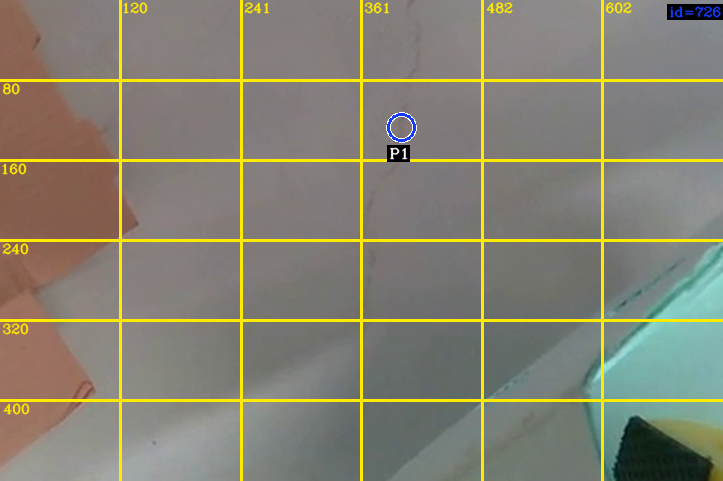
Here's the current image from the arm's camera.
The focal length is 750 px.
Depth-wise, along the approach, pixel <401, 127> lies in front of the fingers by 21.4 cm.
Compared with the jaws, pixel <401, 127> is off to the right.
